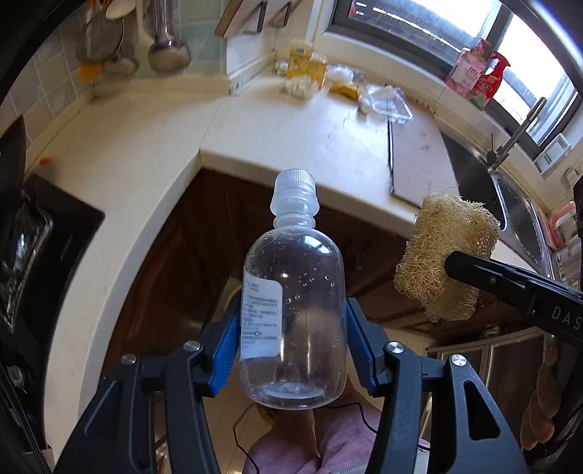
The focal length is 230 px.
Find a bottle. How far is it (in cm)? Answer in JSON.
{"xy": [292, 364], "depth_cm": 8.7}
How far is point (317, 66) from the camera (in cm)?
38.3
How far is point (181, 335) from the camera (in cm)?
55.2
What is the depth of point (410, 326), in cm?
86.4
